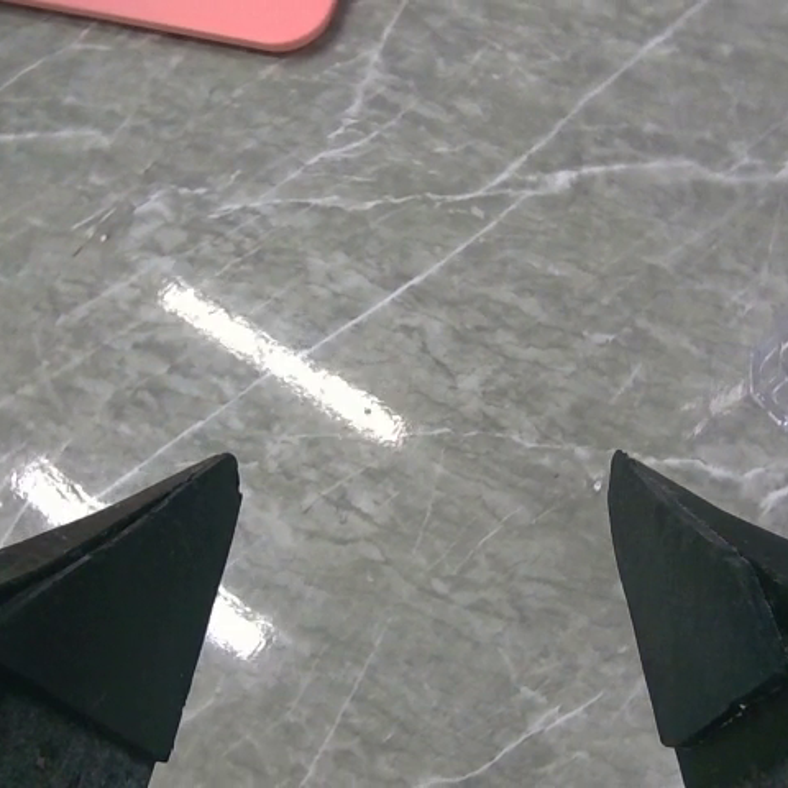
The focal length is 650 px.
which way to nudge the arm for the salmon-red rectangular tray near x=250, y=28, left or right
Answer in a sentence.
Horizontally, the salmon-red rectangular tray is offset from the gripper to the left.
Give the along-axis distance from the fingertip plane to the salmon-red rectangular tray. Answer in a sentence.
The approach-axis offset between the TCP and the salmon-red rectangular tray is 379mm.
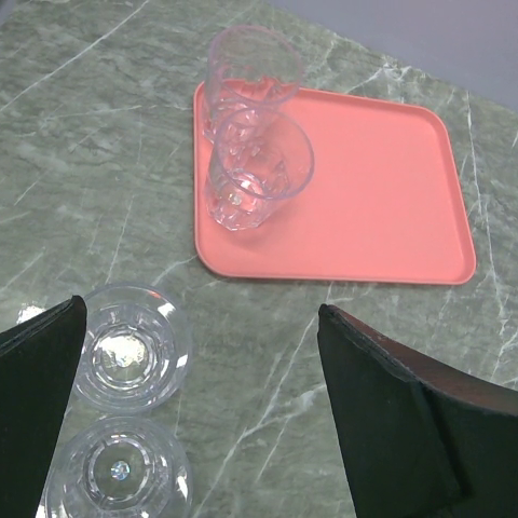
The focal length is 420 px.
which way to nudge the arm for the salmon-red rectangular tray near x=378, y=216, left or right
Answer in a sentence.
Horizontally, the salmon-red rectangular tray is offset from the gripper to the right.
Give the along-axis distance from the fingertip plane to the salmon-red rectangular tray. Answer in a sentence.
The approach-axis offset between the TCP and the salmon-red rectangular tray is 245mm.
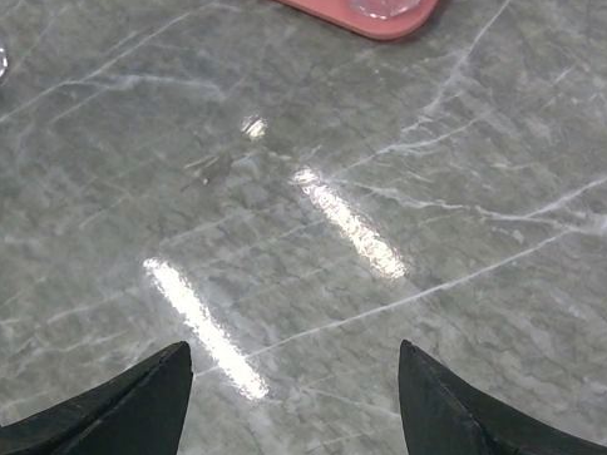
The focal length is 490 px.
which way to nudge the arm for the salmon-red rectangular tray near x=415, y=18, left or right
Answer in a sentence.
Horizontally, the salmon-red rectangular tray is offset from the gripper to the right.
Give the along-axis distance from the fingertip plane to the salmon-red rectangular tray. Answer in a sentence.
The approach-axis offset between the TCP and the salmon-red rectangular tray is 296mm.
